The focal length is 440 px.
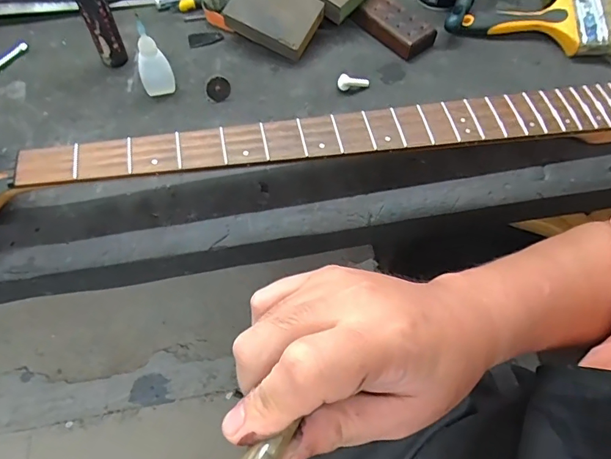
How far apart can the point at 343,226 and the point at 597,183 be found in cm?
26.6

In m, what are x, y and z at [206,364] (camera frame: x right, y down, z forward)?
(-0.241, 0.328, 1.065)

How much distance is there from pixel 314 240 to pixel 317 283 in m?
0.225

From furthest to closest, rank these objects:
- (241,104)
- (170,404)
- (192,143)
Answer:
1. (170,404)
2. (241,104)
3. (192,143)

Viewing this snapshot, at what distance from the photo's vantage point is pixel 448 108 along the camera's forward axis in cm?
45.3

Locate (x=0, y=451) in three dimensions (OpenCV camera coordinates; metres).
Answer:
(-0.686, 0.501, 0.983)

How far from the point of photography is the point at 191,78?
0.533 meters

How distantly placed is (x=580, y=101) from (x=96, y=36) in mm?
531

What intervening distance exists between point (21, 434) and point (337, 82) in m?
1.049

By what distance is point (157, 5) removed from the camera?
1.948ft

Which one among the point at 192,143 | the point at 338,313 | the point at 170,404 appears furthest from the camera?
the point at 170,404

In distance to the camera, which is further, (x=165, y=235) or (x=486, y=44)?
(x=486, y=44)

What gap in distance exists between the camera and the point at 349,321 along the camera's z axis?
18.0 cm

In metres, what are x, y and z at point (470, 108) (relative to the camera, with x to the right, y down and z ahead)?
(0.166, -0.122, 0.453)

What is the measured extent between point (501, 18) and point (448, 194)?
273 millimetres

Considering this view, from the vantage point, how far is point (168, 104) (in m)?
0.509

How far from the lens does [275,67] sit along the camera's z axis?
0.536 m

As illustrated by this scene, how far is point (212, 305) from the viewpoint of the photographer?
1.137 metres

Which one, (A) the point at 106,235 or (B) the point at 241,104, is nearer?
(A) the point at 106,235

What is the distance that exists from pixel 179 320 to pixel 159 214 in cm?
75.7

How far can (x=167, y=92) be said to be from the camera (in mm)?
512

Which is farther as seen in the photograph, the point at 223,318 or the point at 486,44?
the point at 223,318

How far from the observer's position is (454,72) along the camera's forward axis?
53.6cm
